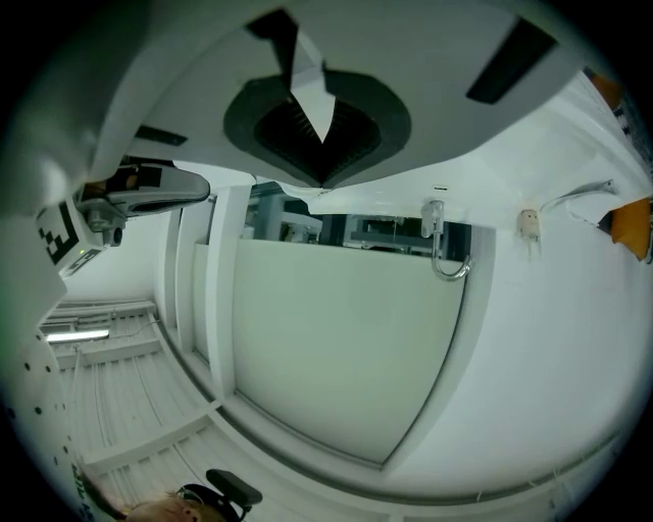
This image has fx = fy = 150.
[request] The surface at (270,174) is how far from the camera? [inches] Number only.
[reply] 3.2
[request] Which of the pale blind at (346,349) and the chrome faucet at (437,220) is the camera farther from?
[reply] pale blind
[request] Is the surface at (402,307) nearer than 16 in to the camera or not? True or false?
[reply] false
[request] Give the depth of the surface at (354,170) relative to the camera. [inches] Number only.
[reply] 3.1
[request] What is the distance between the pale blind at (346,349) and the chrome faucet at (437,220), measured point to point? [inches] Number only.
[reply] 25.5
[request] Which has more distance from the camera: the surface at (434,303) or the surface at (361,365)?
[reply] surface at (361,365)
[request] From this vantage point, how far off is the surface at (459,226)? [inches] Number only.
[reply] 23.8
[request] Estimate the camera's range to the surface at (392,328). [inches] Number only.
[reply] 23.6
